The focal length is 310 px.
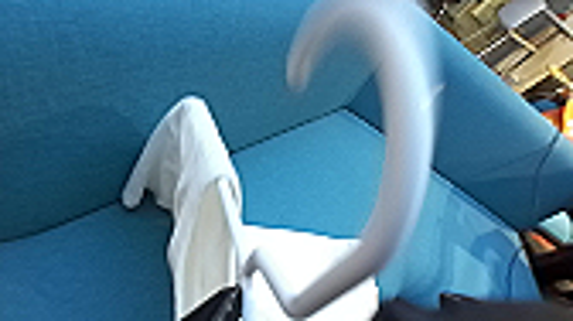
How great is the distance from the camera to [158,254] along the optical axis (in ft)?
1.524

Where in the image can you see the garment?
[199,213]

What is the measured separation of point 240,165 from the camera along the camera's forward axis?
2.070 ft

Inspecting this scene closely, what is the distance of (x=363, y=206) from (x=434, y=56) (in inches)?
18.39

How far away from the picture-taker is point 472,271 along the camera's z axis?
2.971 feet

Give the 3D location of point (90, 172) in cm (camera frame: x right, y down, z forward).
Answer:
(-25.6, 0.5, 40.5)

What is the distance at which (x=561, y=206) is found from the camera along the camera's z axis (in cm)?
108.4

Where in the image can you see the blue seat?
[325,179]

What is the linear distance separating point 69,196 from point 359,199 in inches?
23.44

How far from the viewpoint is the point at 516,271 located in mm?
1038

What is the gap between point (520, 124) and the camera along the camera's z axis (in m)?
0.922

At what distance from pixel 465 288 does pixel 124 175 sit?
0.897 m

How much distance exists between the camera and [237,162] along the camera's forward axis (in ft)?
2.070

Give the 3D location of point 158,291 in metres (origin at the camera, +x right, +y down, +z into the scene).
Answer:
(-0.176, 0.175, 0.434)

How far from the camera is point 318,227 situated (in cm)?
65.2
